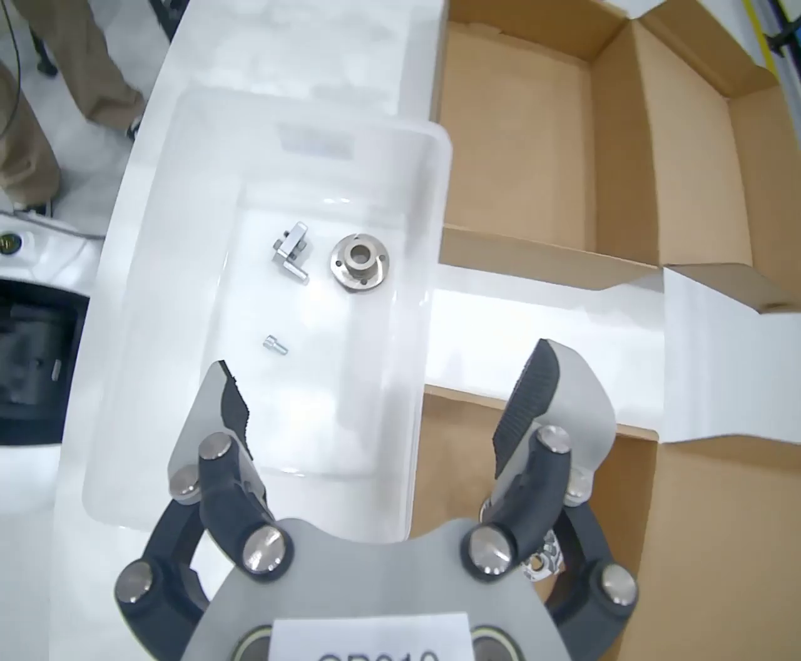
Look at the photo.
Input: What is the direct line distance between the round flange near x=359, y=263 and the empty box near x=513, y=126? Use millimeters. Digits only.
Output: 245
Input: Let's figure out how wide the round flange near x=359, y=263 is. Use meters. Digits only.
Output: 0.057
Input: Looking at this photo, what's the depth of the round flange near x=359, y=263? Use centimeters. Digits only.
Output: 28.9
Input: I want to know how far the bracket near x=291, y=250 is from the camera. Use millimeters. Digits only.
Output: 285
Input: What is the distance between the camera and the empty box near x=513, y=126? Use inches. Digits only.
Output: 13.3
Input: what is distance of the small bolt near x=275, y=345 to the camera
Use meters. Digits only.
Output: 0.270
